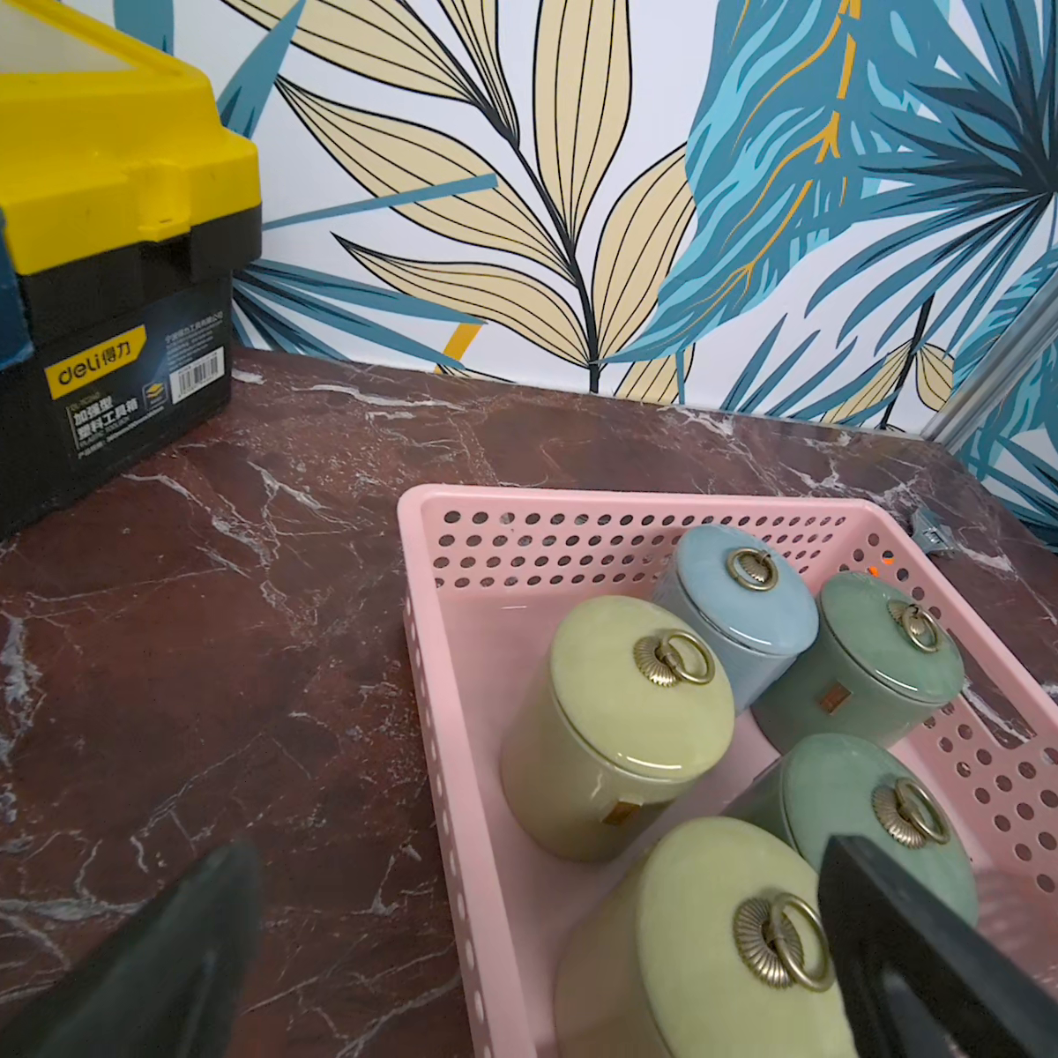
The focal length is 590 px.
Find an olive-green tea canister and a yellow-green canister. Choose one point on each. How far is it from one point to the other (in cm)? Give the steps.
Olive-green tea canister: at (836, 787), depth ≈ 23.1 cm
Yellow-green canister: at (619, 733), depth ≈ 22.0 cm
Gap in the image plane ≈ 8.9 cm
Depth gap = 23.1 - 22.0 = 1.1 cm
Straight-line distance = √(gap in the image plane² + depth gap²) = √(8.9² + 1.1²) = 9.0 cm
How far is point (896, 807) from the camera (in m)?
0.226
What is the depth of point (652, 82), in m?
0.447
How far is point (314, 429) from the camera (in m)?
0.415
